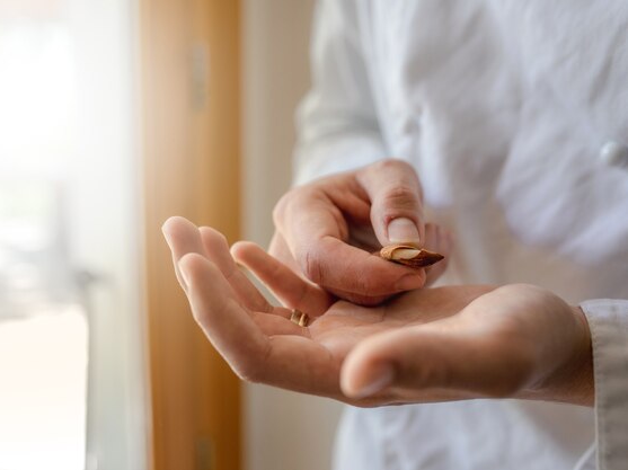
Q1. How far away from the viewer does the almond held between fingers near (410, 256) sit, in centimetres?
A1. 38.9 cm

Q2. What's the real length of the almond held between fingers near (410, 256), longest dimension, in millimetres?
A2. 24 mm

